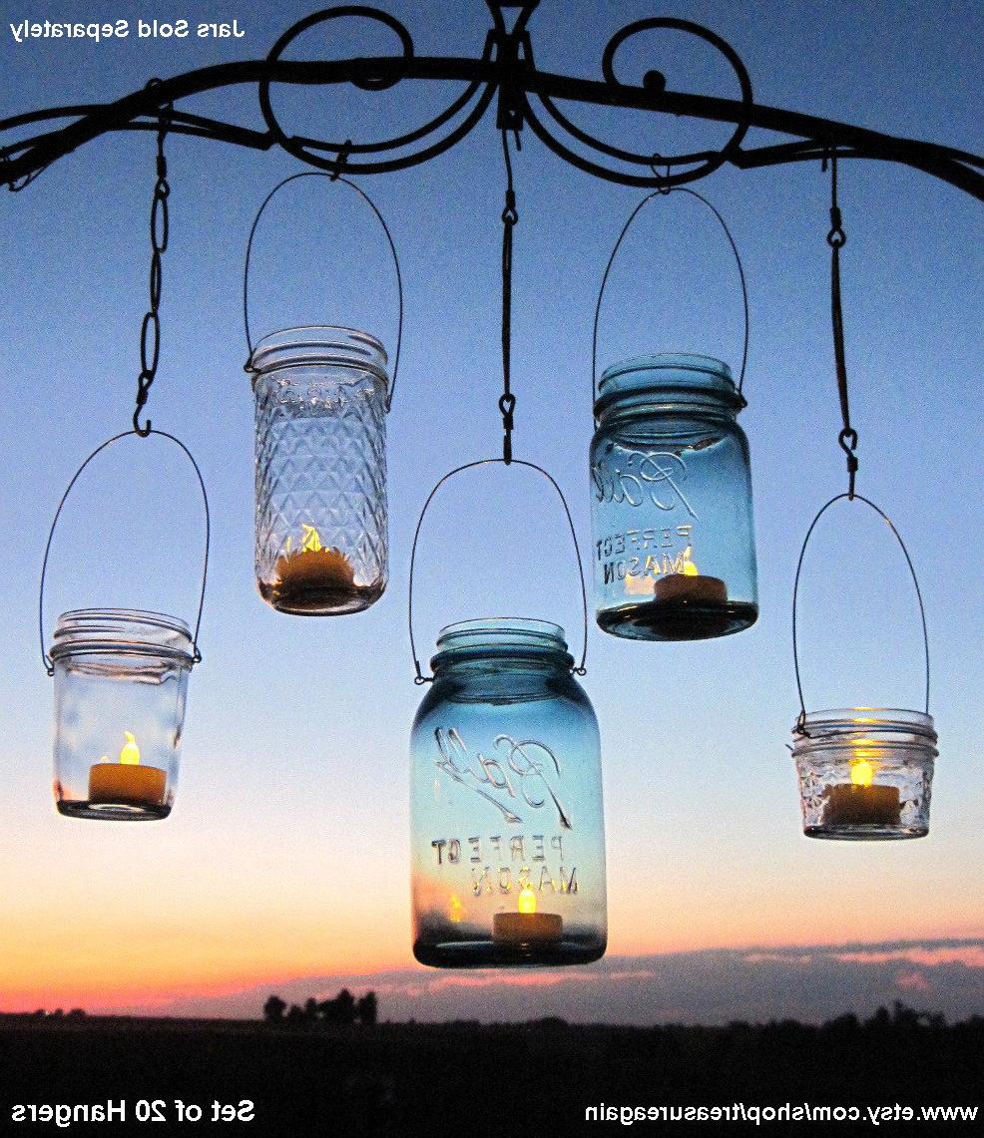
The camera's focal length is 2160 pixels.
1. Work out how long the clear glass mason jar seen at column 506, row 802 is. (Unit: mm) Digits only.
163
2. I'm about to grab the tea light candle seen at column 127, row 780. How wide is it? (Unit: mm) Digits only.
38
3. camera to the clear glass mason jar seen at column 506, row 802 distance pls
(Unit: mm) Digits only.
1012
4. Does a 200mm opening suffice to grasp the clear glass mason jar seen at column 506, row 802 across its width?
yes
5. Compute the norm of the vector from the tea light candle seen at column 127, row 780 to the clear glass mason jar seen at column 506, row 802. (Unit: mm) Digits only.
191
